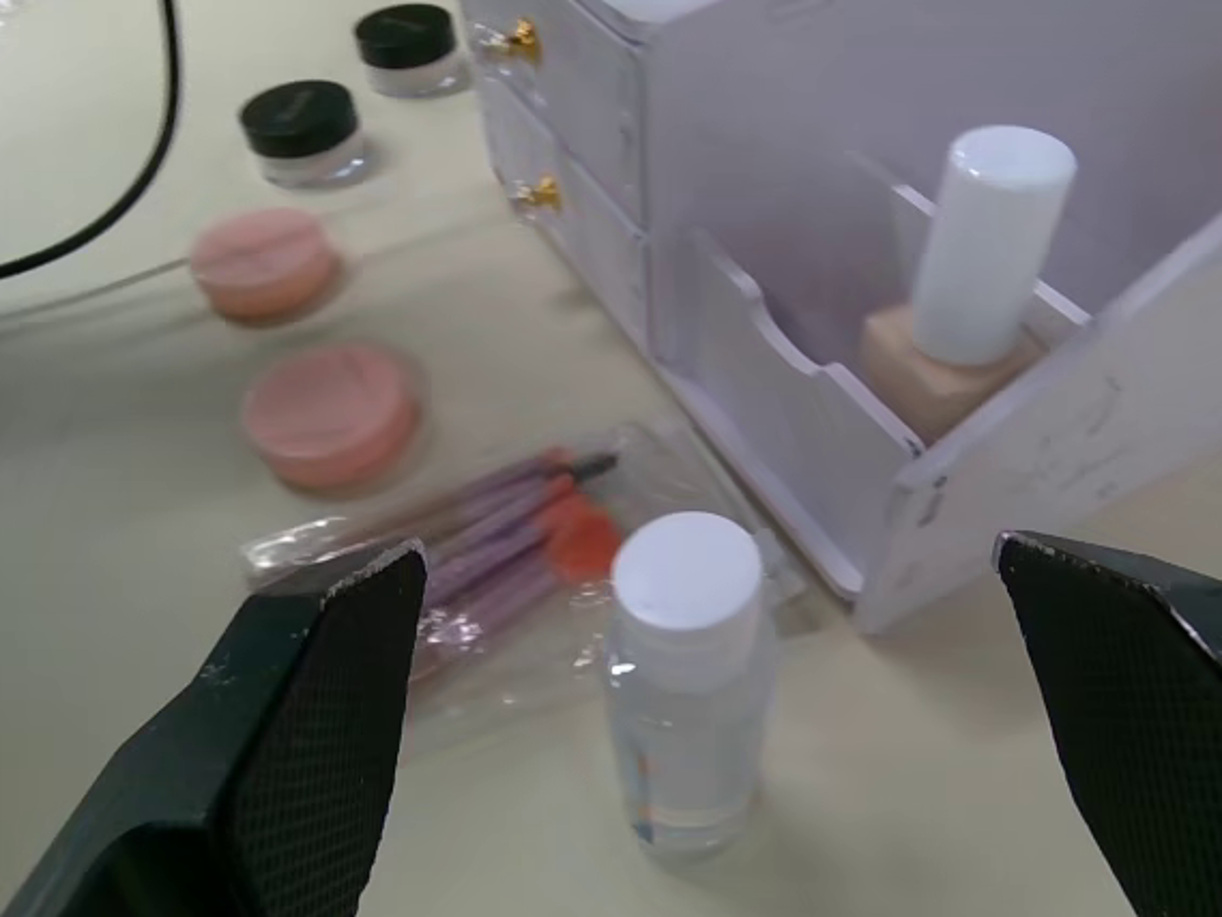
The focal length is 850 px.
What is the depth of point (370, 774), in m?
0.079
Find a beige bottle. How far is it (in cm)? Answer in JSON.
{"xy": [941, 353], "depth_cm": 18.6}
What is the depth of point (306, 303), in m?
0.334
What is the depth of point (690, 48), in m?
0.207
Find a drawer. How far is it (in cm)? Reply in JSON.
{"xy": [578, 76], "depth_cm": 23.7}
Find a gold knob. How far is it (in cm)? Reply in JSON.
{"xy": [531, 198], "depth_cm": 30.7}
